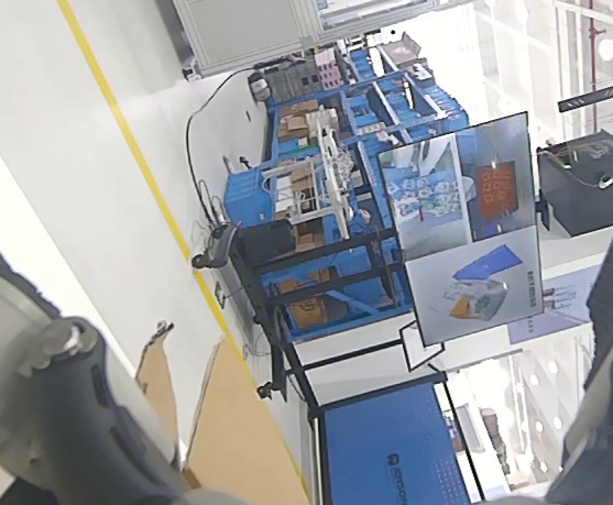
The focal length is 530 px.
- Pick the farther one: the point at (314,41) or the point at (329,344). Answer in a sentence.
- Between the point at (329,344) and the point at (314,41), the one that lies farther from the camera is the point at (329,344).
- Is it the case that the point at (157,234) is closer to the camera than the point at (364,14)? True or false?
- true
- i need the depth for the point at (407,78)
Report lengths in feet. Answer in a sentence.
- Measured from the camera, the point at (407,78) is 17.9 feet away.
- camera distance: the point at (195,198) less than the point at (600,232)? True or false?
- true
